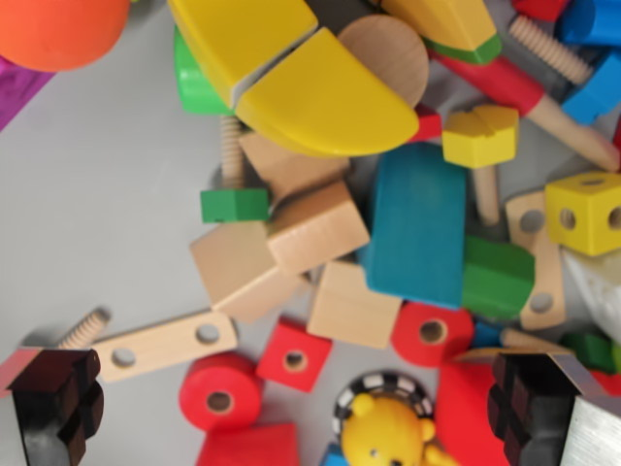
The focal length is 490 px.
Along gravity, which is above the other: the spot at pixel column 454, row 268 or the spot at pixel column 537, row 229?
the spot at pixel column 454, row 268
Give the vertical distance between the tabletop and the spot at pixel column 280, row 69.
7.6cm
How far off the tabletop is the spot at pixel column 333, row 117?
7.4cm
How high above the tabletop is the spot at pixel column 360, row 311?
2.0cm
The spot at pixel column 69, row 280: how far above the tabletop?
0.0cm
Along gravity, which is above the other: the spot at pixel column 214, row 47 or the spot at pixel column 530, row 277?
the spot at pixel column 214, row 47
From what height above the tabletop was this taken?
25.4cm
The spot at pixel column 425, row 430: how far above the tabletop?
1.5cm
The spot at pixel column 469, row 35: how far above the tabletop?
5.8cm
